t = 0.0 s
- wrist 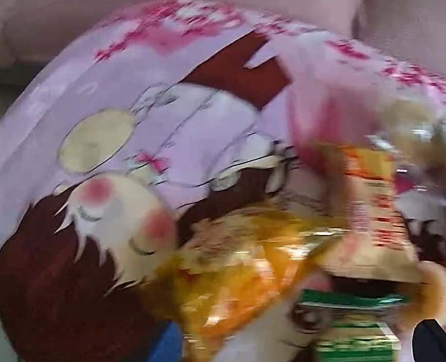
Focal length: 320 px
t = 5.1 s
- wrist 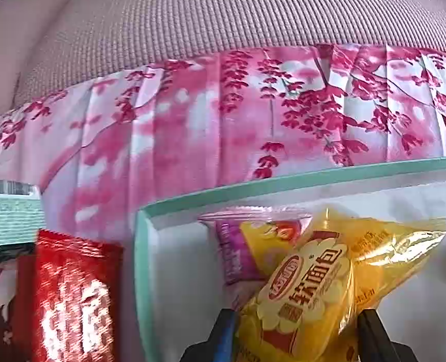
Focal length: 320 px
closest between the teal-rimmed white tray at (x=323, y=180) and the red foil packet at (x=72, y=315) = The red foil packet.
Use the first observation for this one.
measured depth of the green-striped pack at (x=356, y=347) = 13.9cm.
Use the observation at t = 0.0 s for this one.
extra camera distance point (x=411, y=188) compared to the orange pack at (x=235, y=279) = 7.4cm.
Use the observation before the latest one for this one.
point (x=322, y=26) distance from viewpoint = 37.7cm.
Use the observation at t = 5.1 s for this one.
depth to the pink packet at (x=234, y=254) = 14.8cm.
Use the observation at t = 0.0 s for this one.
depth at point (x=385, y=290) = 16.9cm.
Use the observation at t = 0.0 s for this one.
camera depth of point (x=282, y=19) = 34.1cm.
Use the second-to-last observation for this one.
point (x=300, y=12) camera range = 38.1cm.
